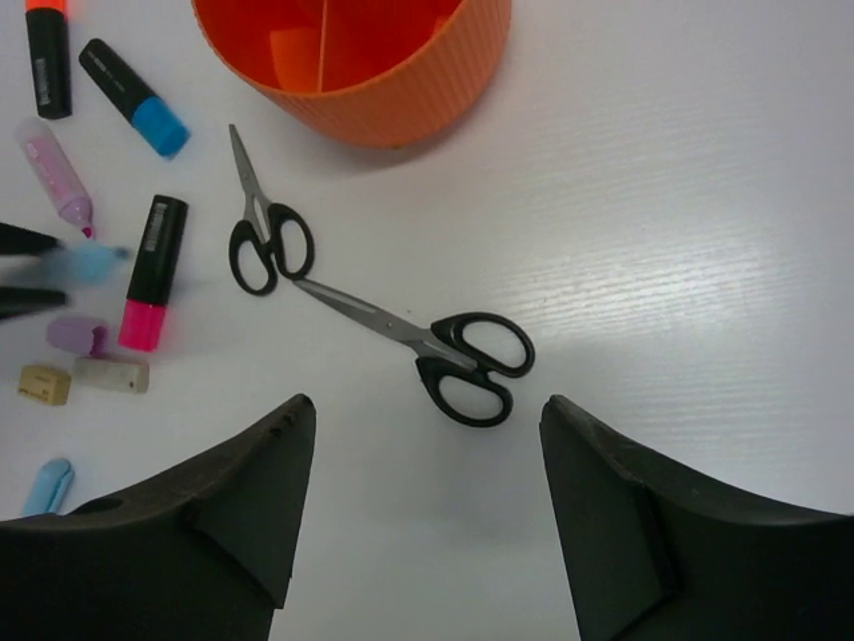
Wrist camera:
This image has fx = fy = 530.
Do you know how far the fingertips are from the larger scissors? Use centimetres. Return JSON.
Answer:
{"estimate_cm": 15.1}
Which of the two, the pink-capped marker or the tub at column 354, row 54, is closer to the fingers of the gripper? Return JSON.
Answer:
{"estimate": "tub"}
